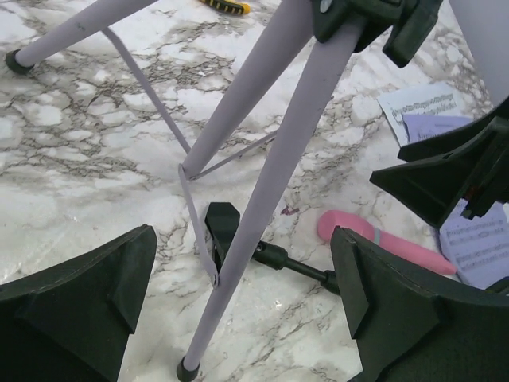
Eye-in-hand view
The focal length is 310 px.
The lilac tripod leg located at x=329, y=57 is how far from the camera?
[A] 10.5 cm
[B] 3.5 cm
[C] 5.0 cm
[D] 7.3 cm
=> A
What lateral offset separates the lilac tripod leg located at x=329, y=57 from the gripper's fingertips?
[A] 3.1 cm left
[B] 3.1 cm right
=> B
